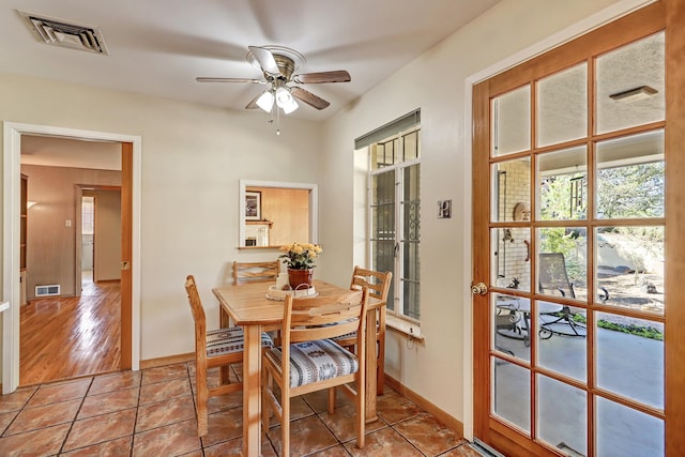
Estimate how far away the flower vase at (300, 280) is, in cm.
239.1
